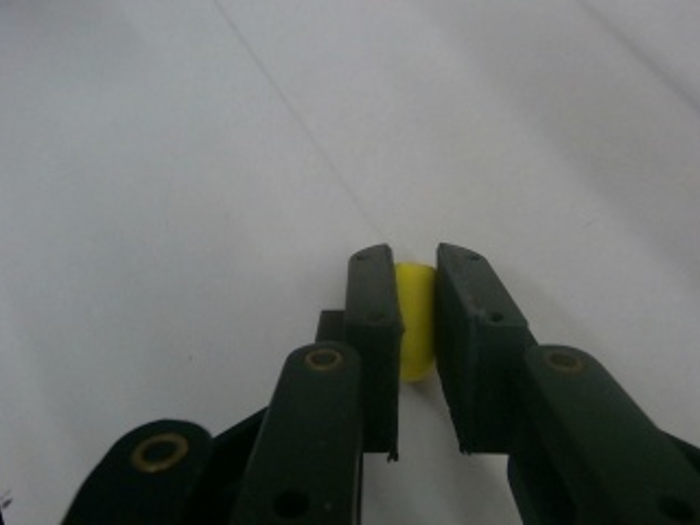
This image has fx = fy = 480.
What's the range from the camera to the spot at x=274, y=311?
121 millimetres
What's the depth to the spot at x=631, y=211?
119 millimetres
How far are the spot at x=631, y=211 and the spot at x=491, y=246 from each other?
37 millimetres
How far is the spot at x=372, y=27 from where the picture was taken?
146 millimetres
Along the viewing direction, how far away is the spot at x=569, y=112?
130 millimetres
What's the z-distance of the spot at x=508, y=55 from the camera?
138 millimetres
Need depth of the spot at x=491, y=246 from the camera.
120 millimetres
In this image, is the spot at x=543, y=47 over 60 millimetres away from the camera?
Yes
